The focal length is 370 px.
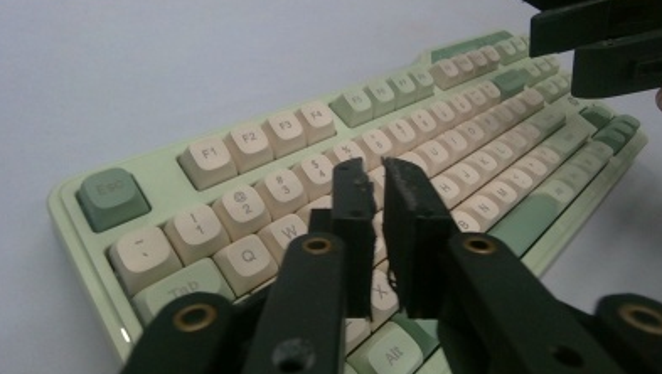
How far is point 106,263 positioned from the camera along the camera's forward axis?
0.122 m

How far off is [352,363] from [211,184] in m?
0.087

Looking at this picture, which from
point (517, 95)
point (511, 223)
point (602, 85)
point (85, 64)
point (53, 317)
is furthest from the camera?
point (517, 95)

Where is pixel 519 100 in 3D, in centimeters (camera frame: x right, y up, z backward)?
(13.2, 6.0, -25.1)

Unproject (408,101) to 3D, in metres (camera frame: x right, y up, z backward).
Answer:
(0.046, 0.051, -0.218)

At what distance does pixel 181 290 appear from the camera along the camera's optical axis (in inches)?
4.64

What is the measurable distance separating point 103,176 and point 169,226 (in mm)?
29

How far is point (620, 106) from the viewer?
35.2 centimetres

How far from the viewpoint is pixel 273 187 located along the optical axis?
0.488 feet

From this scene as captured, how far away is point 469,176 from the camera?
0.189 meters

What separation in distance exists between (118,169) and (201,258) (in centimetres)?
4.4

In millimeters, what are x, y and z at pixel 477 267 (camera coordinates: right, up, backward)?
(27, -15, -66)

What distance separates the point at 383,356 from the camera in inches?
4.80

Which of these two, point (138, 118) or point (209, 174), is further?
point (138, 118)

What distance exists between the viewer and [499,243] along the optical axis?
73 mm

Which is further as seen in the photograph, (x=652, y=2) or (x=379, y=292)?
(x=652, y=2)

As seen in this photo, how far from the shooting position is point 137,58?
237 mm

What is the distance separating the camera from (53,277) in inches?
5.63

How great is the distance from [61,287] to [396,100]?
18.1cm

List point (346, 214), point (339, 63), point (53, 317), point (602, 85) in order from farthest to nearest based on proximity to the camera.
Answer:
point (339, 63) > point (602, 85) > point (53, 317) > point (346, 214)

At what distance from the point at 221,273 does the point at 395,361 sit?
66 mm

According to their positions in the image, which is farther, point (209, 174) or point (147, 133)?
point (147, 133)

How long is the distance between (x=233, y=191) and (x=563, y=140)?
0.691 ft
